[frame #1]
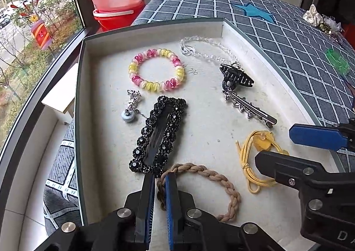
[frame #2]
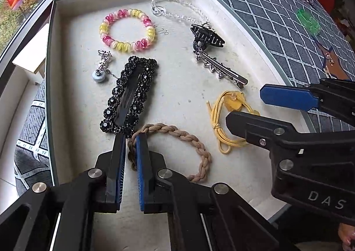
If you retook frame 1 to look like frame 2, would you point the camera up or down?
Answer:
Down
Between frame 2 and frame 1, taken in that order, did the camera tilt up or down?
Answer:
Up
